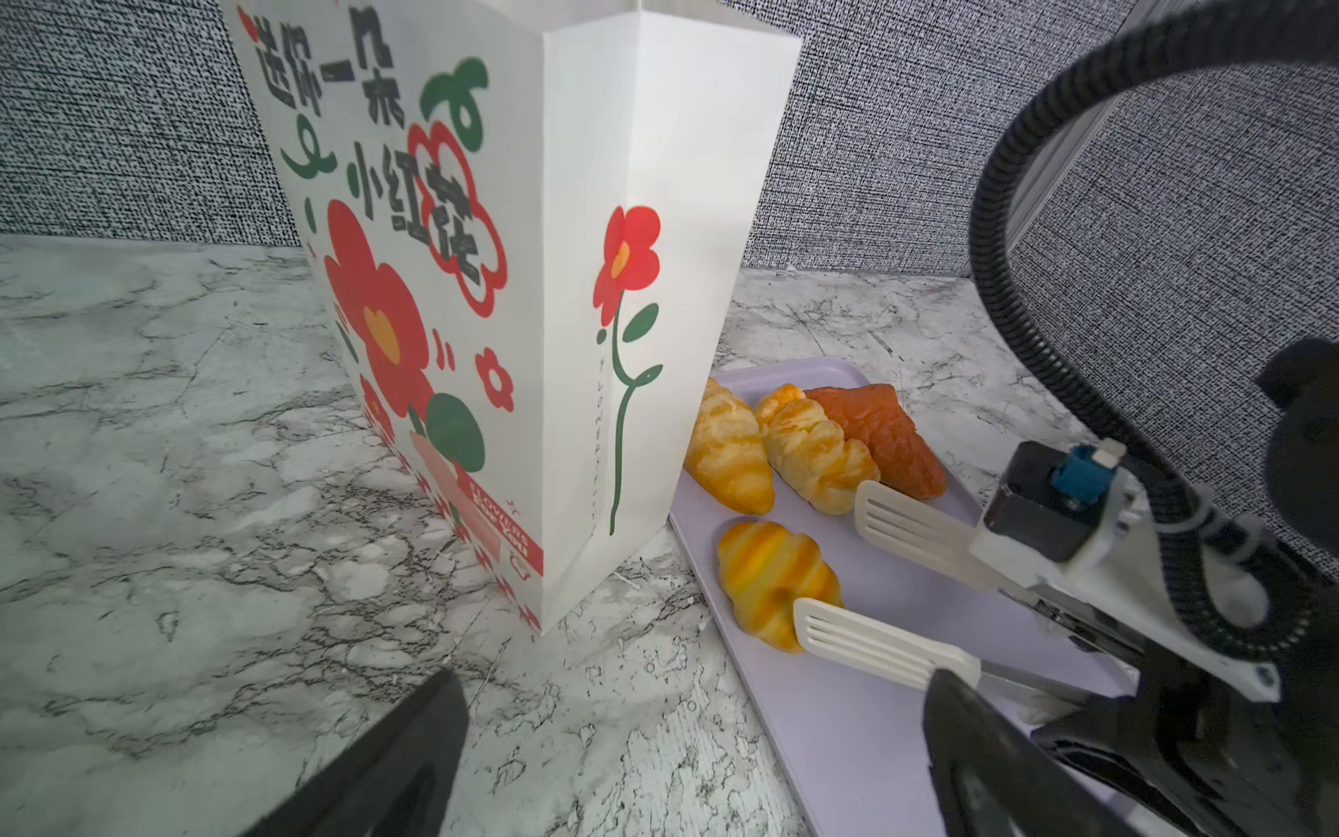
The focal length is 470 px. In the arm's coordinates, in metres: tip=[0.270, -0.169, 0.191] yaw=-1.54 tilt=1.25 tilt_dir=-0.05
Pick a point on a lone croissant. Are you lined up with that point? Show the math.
Lone croissant: pixel (774, 591)
Going straight down, the gripper lands at: (595, 828)
Error right in the picture ≈ 0.087 m
Error up in the picture ≈ 0.098 m
Picture right, in the arm's axes = (cos(yaw), sin(yaw)) = (cos(-1.54), sin(-1.54)) = (0.031, -1.000)
Picture up, in the arm's axes = (-sin(yaw), cos(yaw)) = (1.000, 0.031)
Move = error right × picture right + error up × picture up = 0.087 × (0.031, -1.000) + 0.098 × (1.000, 0.031) = (0.101, -0.084) m
Target = tip + move = (0.270, -0.169) + (0.101, -0.084) = (0.371, -0.253) m
Length of the move = √(0.101² + (-0.084)²) = 0.131 m
Lined up (within 0.02 m)? 0.131 ≥ 0.02, so no
